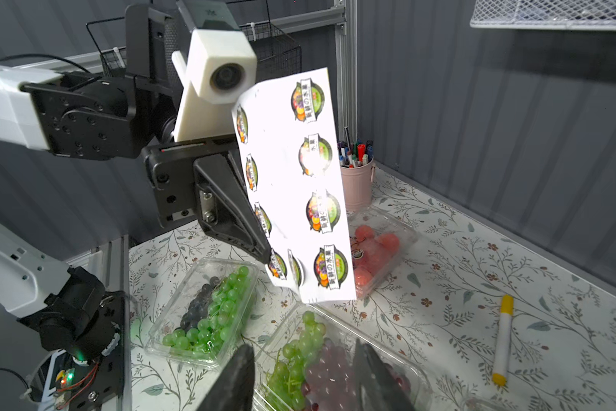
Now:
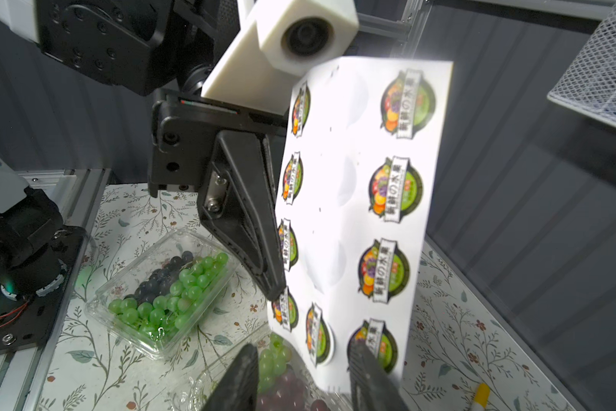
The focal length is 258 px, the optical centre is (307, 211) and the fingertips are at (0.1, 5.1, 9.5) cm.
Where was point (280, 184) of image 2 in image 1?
[246, 181]
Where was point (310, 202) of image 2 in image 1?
[266, 183]
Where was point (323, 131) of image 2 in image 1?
[260, 134]
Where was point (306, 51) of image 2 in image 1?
[231, 85]
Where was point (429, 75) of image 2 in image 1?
[315, 79]
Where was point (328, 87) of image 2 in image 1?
[255, 104]
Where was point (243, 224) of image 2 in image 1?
[235, 222]
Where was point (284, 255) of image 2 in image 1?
[263, 228]
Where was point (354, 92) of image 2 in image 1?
[272, 103]
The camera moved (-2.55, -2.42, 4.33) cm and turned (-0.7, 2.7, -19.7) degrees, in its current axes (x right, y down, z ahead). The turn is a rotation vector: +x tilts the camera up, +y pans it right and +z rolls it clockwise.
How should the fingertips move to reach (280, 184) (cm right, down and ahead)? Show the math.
Match in image 1: (246, 181)
Lens distortion: small
Without the rotation = (246, 181) rotated by (0.7, -2.7, 19.7) degrees = (248, 156)
Disparity in x = 248 - 280 = -32 px
Pixels from centre = 248 - 307 = -59 px
Depth = (focal length × move right - pixels from centre × move ahead) / disparity = (258 × (-2.55) - (-59) × 4.33) / (-32) = (-657.9 - (-255.47)) / (-32) = -402.43 / (-32) = 12.6 cm
Right of the camera = (x - centre x) × depth / focal length = (280 - 307) × 12.6 / 258 = -1.3 cm
Down from the camera = (y - centre y) × depth / focal length = (184 - 211) × 12.6 / 258 = -1.3 cm
Offset = (right, down, depth) - fingertips = (-1.3, -1.3, 12.6) - (0.1, 5.1, 9.5) = (-1.4, -6.4, 3.1) cm
Would closing now pinch that exact spot? no
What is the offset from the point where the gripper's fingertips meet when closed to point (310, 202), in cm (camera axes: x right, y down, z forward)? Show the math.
Match in image 1: (266, 183)
Lens distortion: small
Without the rotation = (266, 183) rotated by (0.7, -2.7, 19.7) degrees = (266, 165)
Disparity in x = 266 - 310 = -44 px
Pixels from centre = 266 - 307 = -41 px
Depth = (focal length × move right - pixels from centre × move ahead) / disparity = (258 × (-2.55) - (-41) × 4.33) / (-44) = (-657.9 - (-177.53)) / (-44) = -480.37 / (-44) = 10.9 cm
Right of the camera = (x - centre x) × depth / focal length = (310 - 307) × 10.9 / 258 = 0.1 cm
Down from the camera = (y - centre y) × depth / focal length = (202 - 211) × 10.9 / 258 = -0.4 cm
Offset = (right, down, depth) - fingertips = (0.1, -0.4, 10.9) - (0.1, 5.1, 9.5) = (0.0, -5.5, 1.4) cm
Would closing now pinch that exact spot? no
